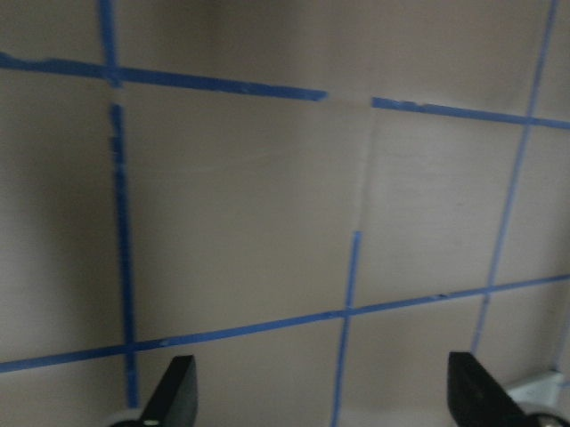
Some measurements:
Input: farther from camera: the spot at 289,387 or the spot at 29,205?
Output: spot at 289,387
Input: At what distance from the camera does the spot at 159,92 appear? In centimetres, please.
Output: 33
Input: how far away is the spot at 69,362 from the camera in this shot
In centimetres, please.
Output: 38
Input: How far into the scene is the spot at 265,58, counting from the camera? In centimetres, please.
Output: 35
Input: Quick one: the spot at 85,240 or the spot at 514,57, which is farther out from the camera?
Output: spot at 514,57
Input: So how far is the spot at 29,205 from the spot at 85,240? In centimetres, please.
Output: 5
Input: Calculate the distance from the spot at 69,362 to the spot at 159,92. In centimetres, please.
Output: 26
